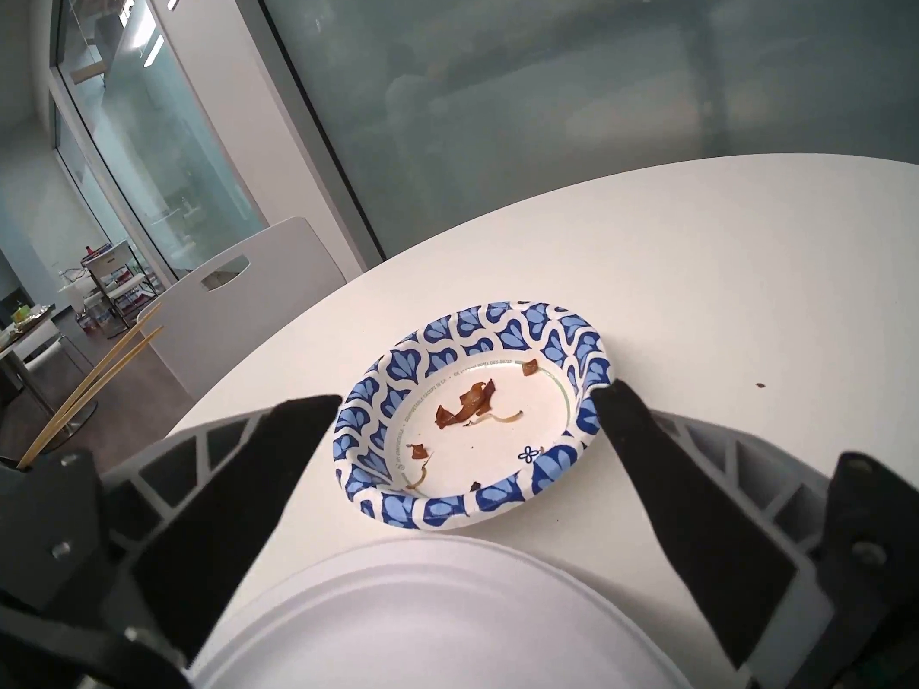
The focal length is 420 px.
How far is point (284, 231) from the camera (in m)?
1.008
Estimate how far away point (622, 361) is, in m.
0.287
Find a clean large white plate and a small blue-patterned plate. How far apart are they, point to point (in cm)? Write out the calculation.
Clean large white plate: at (436, 631), depth ≈ 16.5 cm
Small blue-patterned plate: at (413, 474), depth ≈ 26.9 cm
Difference across the image ≈ 3.5 cm
Depth difference = 26.9 - 16.5 = 10.4 cm
Total distance = √(difference across the image² + depth difference²) = √(3.5² + 10.4²) = 11.0 cm
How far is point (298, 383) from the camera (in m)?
0.427
